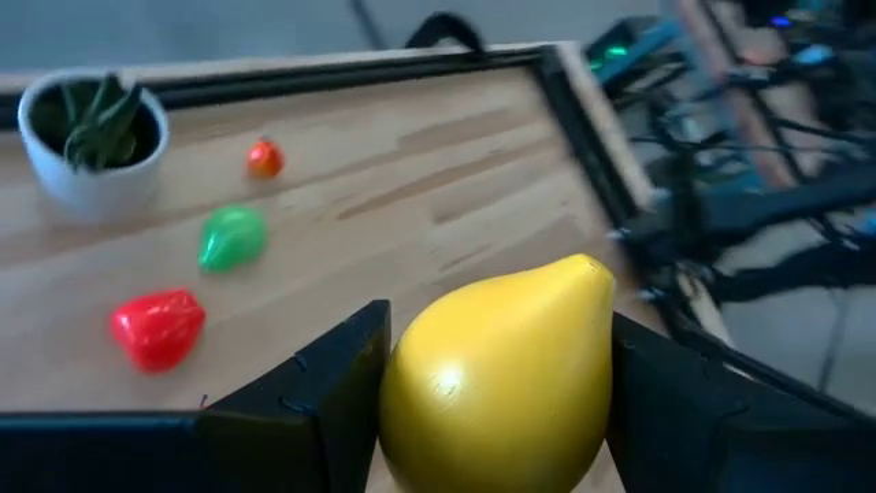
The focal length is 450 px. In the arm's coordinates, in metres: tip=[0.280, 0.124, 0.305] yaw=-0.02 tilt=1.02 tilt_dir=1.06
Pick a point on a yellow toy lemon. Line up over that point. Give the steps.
Yellow toy lemon: pixel (496, 373)
Going straight down, the gripper lands at: (481, 327)
Error right in the image: about -0.018 m, after correcting for the viewing angle (in raw pixels, the point is right of the landing spot)
Error up in the image: about -0.017 m
Image right, in the arm's axes = (cos(yaw), sin(yaw)) = (cos(-0.02), sin(-0.02)) = (1.000, -0.020)
Image up, in the arm's axes = (-sin(yaw), cos(yaw)) = (0.020, 1.000)
Move = error right * image right + error up * image up = -0.018 * (1.000, -0.020) + (-0.017) * (0.020, 1.000) = (-0.018, -0.017) m
Goal = tip + move = (0.280, 0.124) + (-0.018, -0.017) = (0.262, 0.107) m
Distance to move = sqrt((-0.018)^2 + (-0.017)^2) = 0.025 m
Lined up before the move (within 0.02 m)? 0.025 >= 0.02, so no
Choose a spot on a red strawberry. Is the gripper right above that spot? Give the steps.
Red strawberry: pixel (156, 326)
Going straight down, the gripper lands at: (481, 327)
Error right in the image: about -0.053 m
Error up in the image: about 0.063 m
Image right, in the arm's axes = (cos(yaw), sin(yaw)) = (cos(-0.02), sin(-0.02)) = (1.000, -0.020)
Image up, in the arm's axes = (-sin(yaw), cos(yaw)) = (0.020, 1.000)
Move = error right * image right + error up * image up = -0.053 * (1.000, -0.020) + 0.063 * (0.020, 1.000) = (-0.052, 0.064) m
Goal = tip + move = (0.280, 0.124) + (-0.052, 0.064) = (0.228, 0.188) m
Distance to move = sqrt((-0.052)^2 + 0.064^2) = 0.082 m
Lined up (within 0.02 m)? 0.082 >= 0.02, so no
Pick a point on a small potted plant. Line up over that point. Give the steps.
Small potted plant: pixel (93, 137)
Going straight down, the gripper lands at: (481, 327)
Error right in the image: about -0.120 m
Error up in the image: about 0.153 m
Image right, in the arm's axes = (cos(yaw), sin(yaw)) = (cos(-0.02), sin(-0.02)) = (1.000, -0.020)
Image up, in the arm's axes = (-sin(yaw), cos(yaw)) = (0.020, 1.000)
Move = error right * image right + error up * image up = -0.120 * (1.000, -0.020) + 0.153 * (0.020, 1.000) = (-0.117, 0.155) m
Goal = tip + move = (0.280, 0.124) + (-0.117, 0.155) = (0.163, 0.279) m
Distance to move = sqrt((-0.117)^2 + 0.155^2) = 0.194 m
Lined up before the move (within 0.02 m)? 0.194 >= 0.02, so no
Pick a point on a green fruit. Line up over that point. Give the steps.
Green fruit: pixel (232, 236)
Going straight down, the gripper lands at: (481, 327)
Error right in the image: about -0.022 m
Error up in the image: about 0.146 m
Image right, in the arm's axes = (cos(yaw), sin(yaw)) = (cos(-0.02), sin(-0.02)) = (1.000, -0.020)
Image up, in the arm's axes = (-sin(yaw), cos(yaw)) = (0.020, 1.000)
Move = error right * image right + error up * image up = -0.022 * (1.000, -0.020) + 0.146 * (0.020, 1.000) = (-0.019, 0.146) m
Goal = tip + move = (0.280, 0.124) + (-0.019, 0.146) = (0.261, 0.270) m
Distance to move = sqrt((-0.019)^2 + 0.146^2) = 0.147 m
Lined up before the move (within 0.02 m)? 0.147 >= 0.02, so no
